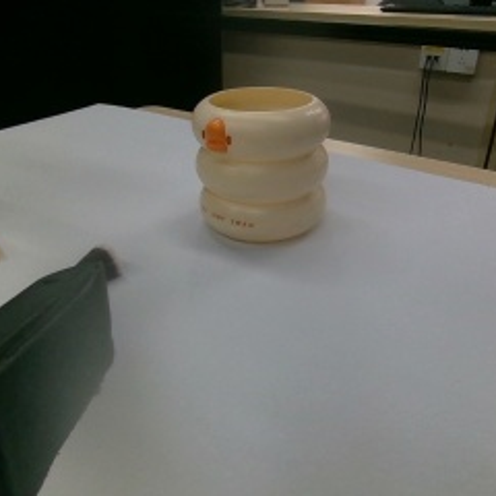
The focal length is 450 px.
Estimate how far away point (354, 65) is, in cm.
156.7
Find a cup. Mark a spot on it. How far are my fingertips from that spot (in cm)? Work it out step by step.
Where the fingertips would meet: at (321, 281), depth ≈ 11.2 cm
Cup: at (261, 127), depth ≈ 29.6 cm
Ahead = object depth - fingertip depth = 29.6 - 11.2 = 18.4 cm
Right of the fingertips ≈ -2.5 cm
Down from the fingertips ≈ -8.8 cm
Distance = √(ahead² + right² + down²) = √(18.4² + (-2.5)² + (-8.8)²) = 20.5 cm
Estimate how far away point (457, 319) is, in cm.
27.1
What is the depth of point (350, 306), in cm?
28.1
